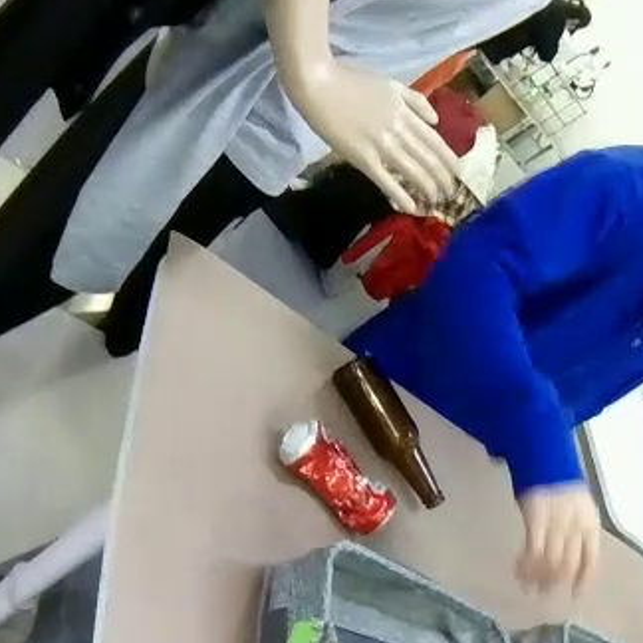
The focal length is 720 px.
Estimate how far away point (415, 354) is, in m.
0.995
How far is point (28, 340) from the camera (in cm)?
150.3
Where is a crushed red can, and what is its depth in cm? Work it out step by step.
Location: (362, 505)
Edges: (288, 429), (382, 523)
Size in pixels = sqrt((382 - 288)**2 + (523 - 429)**2) = 133 px
Actual size ~ 12.7 cm
Distance from the camera = focal length * actual size / size in pixels = 720 * 12.7 / 133 = 68.8 cm
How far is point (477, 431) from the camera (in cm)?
102.7
